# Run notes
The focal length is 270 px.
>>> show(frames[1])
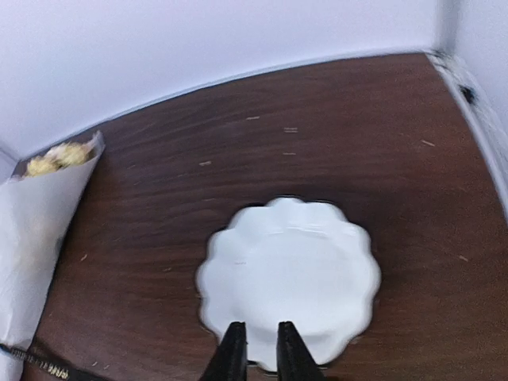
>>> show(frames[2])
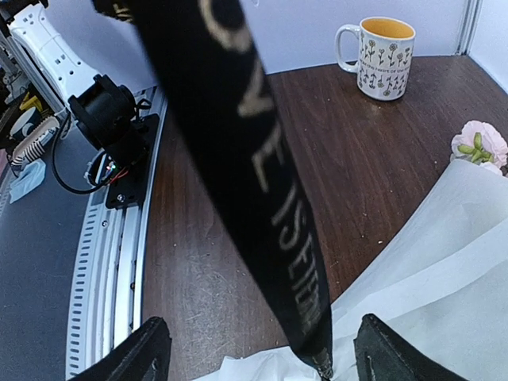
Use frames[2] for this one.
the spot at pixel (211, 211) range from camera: 0.343 meters.
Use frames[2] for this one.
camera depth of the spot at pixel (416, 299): 0.172 meters.
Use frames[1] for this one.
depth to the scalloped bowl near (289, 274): 0.223 meters.
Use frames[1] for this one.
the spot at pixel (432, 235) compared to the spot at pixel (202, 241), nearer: The spot at pixel (432, 235).
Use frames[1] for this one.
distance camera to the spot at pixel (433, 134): 0.251 meters.
